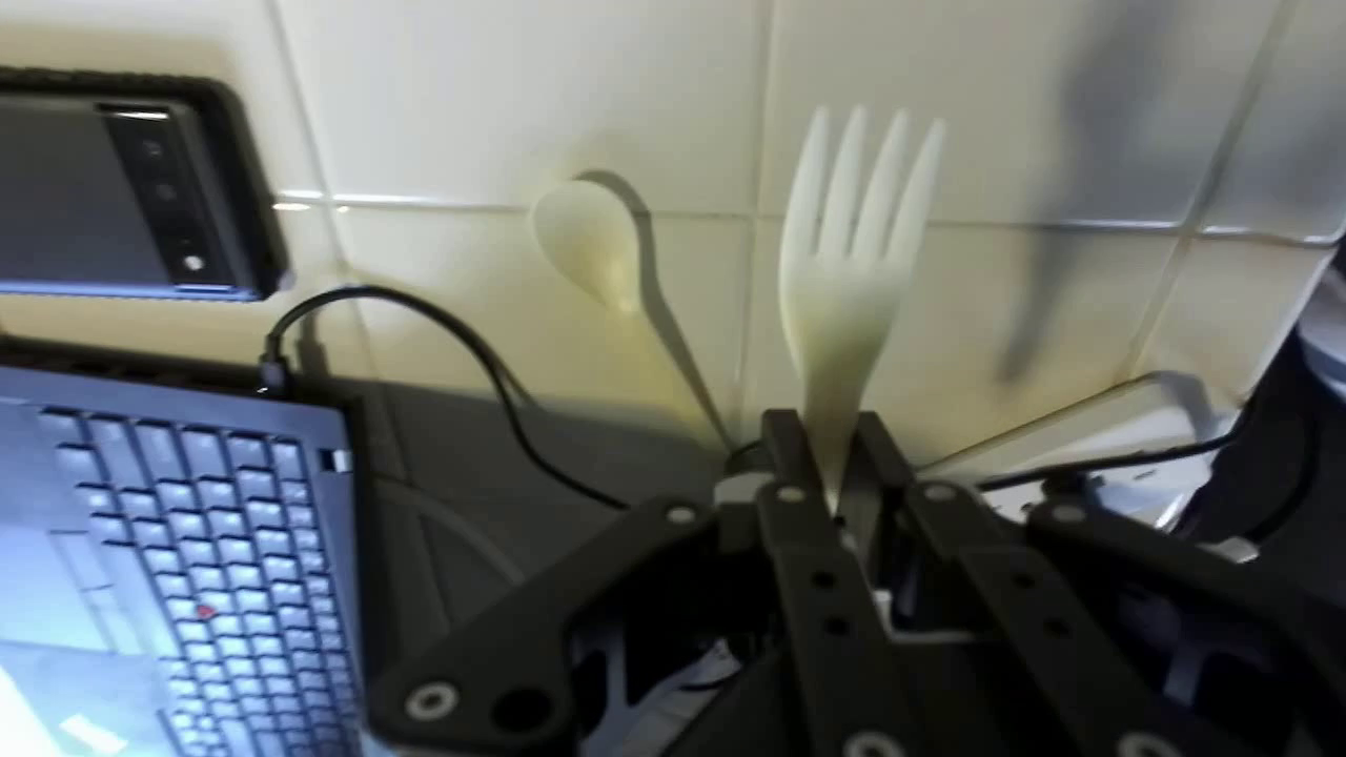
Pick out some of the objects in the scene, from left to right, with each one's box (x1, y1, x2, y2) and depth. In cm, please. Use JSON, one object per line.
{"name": "black smartphone", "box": [0, 68, 285, 301], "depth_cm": 26.5}
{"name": "laptop", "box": [0, 352, 369, 757], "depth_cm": 38.4}
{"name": "black cable", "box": [259, 286, 630, 511], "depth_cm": 30.9}
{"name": "white plastic spoon", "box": [529, 180, 725, 453], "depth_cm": 27.5}
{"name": "white power strip", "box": [920, 377, 1210, 529], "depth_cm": 30.0}

